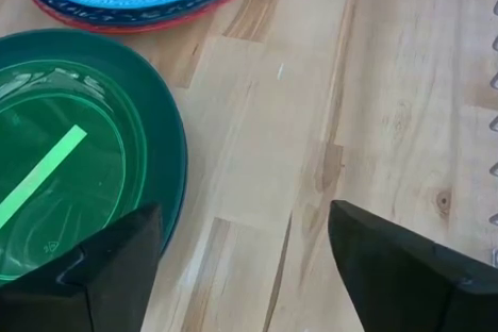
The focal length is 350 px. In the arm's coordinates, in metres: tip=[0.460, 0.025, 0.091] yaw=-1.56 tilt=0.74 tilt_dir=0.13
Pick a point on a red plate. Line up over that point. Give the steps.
Red plate: at (164, 22)
Spot straight below the gripper: (261, 252)
Gap right in the image: about -0.061 m
Gap up in the image: about 0.155 m
Image right, in the arm's axes = (cos(yaw), sin(yaw)) = (cos(-1.56), sin(-1.56)) = (0.011, -1.000)
Image up, in the arm's axes = (-sin(yaw), cos(yaw)) = (1.000, 0.011)
Move = gap right * image right + gap up * image up = -0.061 * (0.011, -1.000) + 0.155 * (1.000, 0.011) = (0.154, 0.063) m
Goal = tip + move = (0.460, 0.025) + (0.154, 0.063) = (0.614, 0.088) m
Length of the move = sqrt(0.154^2 + 0.063^2) = 0.166 m
Lined up before moving (within 0.02 m)? 0.166 >= 0.02, so no
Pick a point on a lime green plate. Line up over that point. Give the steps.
Lime green plate: at (12, 199)
Spot straight below the gripper: (261, 252)
Gap right in the image: about -0.155 m
Gap up in the image: about 0.033 m
Image right, in the arm's axes = (cos(yaw), sin(yaw)) = (cos(-1.56), sin(-1.56)) = (0.011, -1.000)
Image up, in the arm's axes = (-sin(yaw), cos(yaw)) = (1.000, 0.011)
Move = gap right * image right + gap up * image up = -0.155 * (0.011, -1.000) + 0.033 * (1.000, 0.011) = (0.031, 0.155) m
Goal = tip + move = (0.460, 0.025) + (0.031, 0.155) = (0.491, 0.180) m
Length of the move = sqrt(0.031^2 + 0.155^2) = 0.158 m
Lined up before moving (within 0.02 m)? 0.158 >= 0.02, so no
